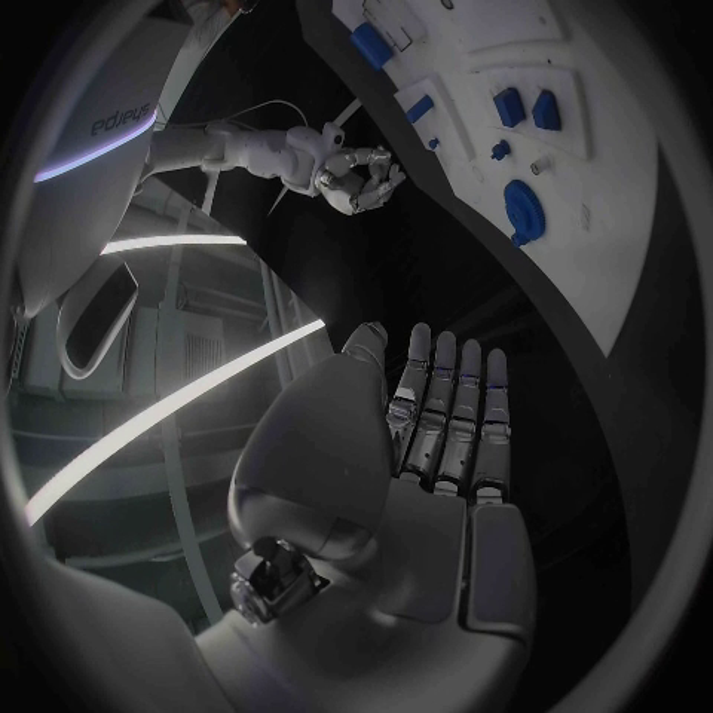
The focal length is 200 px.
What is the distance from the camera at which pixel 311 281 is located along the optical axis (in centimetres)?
158.6

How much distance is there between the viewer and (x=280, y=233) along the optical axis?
4.368ft

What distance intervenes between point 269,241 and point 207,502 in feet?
6.934

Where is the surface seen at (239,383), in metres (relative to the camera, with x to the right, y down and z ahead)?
(-1.451, 0.253, 2.175)

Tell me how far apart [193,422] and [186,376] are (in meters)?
0.501

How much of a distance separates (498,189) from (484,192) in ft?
0.136

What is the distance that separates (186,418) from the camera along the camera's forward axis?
1.613 m

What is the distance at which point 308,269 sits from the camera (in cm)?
154.1

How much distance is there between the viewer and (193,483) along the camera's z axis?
143.1 centimetres

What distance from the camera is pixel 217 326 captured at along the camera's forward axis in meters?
2.326

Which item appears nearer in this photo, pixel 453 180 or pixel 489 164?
pixel 489 164

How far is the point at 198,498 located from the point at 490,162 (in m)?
2.575

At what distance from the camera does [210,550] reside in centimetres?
133.2

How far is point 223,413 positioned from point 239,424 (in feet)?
0.697

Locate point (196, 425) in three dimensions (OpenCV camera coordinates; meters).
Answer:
(-1.729, 0.577, 1.670)

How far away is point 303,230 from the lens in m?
1.332

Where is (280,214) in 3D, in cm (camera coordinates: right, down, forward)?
(-56.9, -82.7, 123.5)

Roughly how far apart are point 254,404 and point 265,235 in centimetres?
159.3

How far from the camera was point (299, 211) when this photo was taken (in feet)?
4.043
